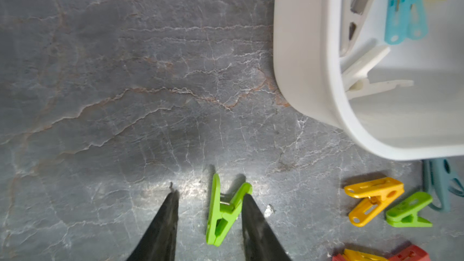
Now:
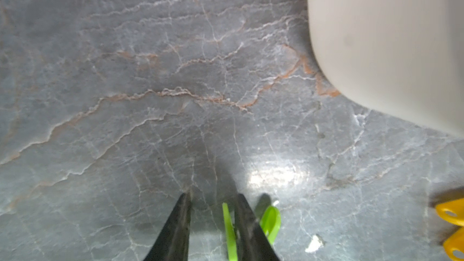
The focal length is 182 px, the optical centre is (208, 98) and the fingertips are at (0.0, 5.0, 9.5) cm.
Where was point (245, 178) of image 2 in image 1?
[224, 158]
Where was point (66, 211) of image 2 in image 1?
[82, 175]
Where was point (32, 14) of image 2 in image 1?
[84, 21]
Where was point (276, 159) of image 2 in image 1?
[246, 146]
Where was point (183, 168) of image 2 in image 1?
[181, 147]
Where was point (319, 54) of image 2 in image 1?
[277, 77]
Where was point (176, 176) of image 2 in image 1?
[175, 153]
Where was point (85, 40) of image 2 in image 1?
[121, 45]
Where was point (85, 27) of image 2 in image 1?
[123, 36]
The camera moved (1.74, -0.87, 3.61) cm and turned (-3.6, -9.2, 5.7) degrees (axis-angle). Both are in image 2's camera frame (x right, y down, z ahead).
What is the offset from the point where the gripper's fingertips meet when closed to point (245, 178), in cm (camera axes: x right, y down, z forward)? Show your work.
In image 1: (224, 158)
Lens distortion: small
Corrected for the turn = (224, 158) rotated by (3.6, 9.2, -5.7) degrees = (259, 144)
Shift in y = 144 - 178 = -34 px
Pixels from centre = 144 - 98 = 46 px
Depth = (focal length × move down - pixels from centre × move ahead) / shift = (182 × (-0.87) - 46 × 3.61) / (-34) = (-158.34 - 166.06) / (-34) = -324.4 / (-34) = 9.5 cm
Right of the camera ≈ 2.0 cm
Down from the camera ≈ 3.9 cm
From the fingertips = (right, down, depth) - fingertips = (2.0, 3.9, 9.5) - (0.0, 5.0, 9.5) = (2.0, -1.1, 0.0) cm
If I closed now, would that point be between the fingertips? maybe
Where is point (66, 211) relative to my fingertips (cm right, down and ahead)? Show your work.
In image 1: (82, 175)
Lens distortion: small
Corrected for the turn = (82, 175) rotated by (3.6, 9.2, -5.7) degrees = (130, 165)
Shift in x = 130 - 66 = 64 px
Pixels from centre = 130 - 208 = -78 px
Depth = (focal length × move right - pixels from centre × move ahead) / shift = (182 × 1.74 - (-78) × 3.61) / 64 = (316.68 - (-281.58)) / 64 = 598.26 / 64 = 9.3 cm
Right of the camera ≈ -7.3 cm
Down from the camera ≈ 5.5 cm
From the fingertips = (right, down, depth) - fingertips = (-7.3, 5.5, 9.3) - (0.0, 5.0, 9.5) = (-7.3, 0.5, -0.2) cm
If I closed now, would that point be between the fingertips? no
